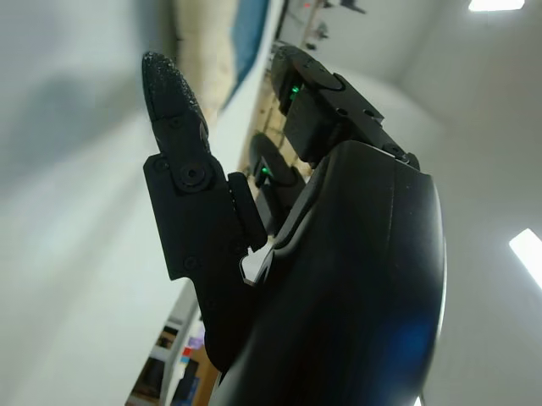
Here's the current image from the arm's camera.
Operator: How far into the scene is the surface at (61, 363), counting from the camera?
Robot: about 0.177 m
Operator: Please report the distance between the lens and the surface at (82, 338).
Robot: about 0.196 m
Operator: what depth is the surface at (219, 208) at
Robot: about 0.075 m
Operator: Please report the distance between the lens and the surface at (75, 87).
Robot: about 0.105 m
